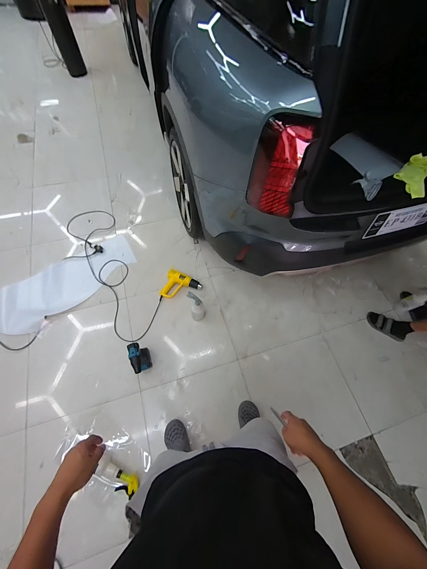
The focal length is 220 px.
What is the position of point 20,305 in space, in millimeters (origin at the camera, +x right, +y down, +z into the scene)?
(-1216, 131, 1380)

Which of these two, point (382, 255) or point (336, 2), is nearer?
point (336, 2)

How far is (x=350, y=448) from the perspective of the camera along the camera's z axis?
1.172m

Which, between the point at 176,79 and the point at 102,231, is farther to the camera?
the point at 102,231

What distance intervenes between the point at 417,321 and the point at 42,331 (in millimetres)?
2334

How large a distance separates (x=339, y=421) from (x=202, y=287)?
3.642ft

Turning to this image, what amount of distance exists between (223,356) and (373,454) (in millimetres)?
936

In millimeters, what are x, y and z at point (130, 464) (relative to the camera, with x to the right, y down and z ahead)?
(-420, 916, 1116)

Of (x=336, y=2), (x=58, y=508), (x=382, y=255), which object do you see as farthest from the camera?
(x=382, y=255)

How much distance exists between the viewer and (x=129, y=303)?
1.493 meters

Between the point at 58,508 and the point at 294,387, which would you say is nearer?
the point at 58,508

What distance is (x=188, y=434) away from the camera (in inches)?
46.70

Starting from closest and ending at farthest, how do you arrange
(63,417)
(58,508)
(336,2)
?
1. (58,508)
2. (336,2)
3. (63,417)

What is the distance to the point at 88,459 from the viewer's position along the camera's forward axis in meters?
0.470

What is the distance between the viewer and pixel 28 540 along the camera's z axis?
0.358m

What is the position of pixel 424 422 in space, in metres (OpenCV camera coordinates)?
(1.192, 0.777, 1.235)

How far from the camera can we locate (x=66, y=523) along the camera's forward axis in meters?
0.922

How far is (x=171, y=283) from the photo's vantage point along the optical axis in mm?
1470

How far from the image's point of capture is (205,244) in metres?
1.663

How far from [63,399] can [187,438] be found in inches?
29.62

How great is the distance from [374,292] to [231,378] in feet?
3.860

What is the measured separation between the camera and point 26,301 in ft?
4.570

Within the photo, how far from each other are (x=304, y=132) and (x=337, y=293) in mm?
1222
